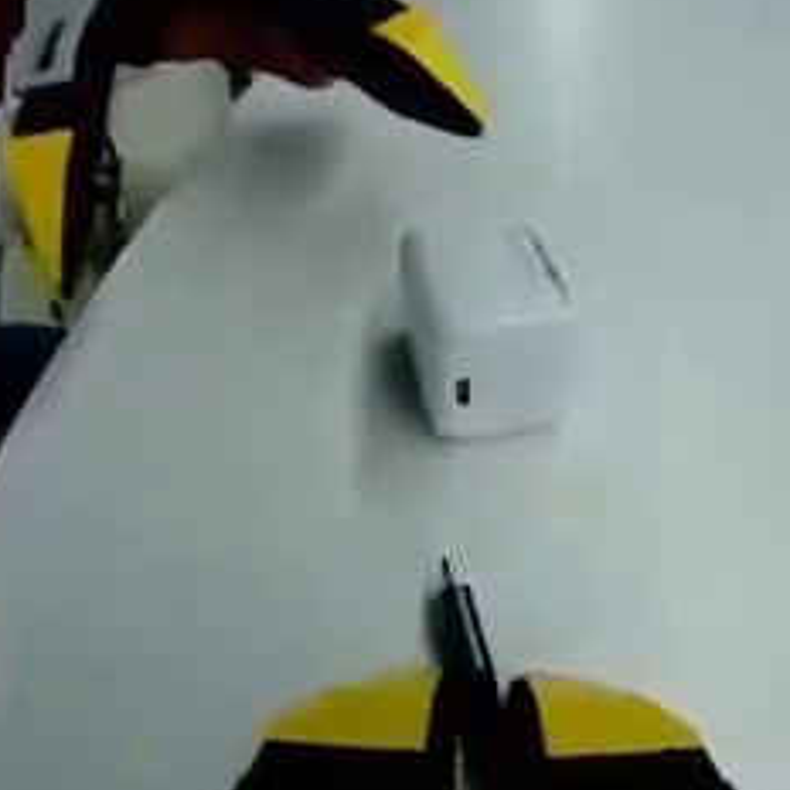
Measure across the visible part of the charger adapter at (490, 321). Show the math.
Physical span: about 5.5 cm
Edges: (477, 217), (504, 433)
Apparent span = sqrt((504 - 477)^2 + (433 - 217)^2) = 218 px
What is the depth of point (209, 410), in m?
0.181
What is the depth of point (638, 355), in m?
0.200
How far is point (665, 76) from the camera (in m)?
0.397
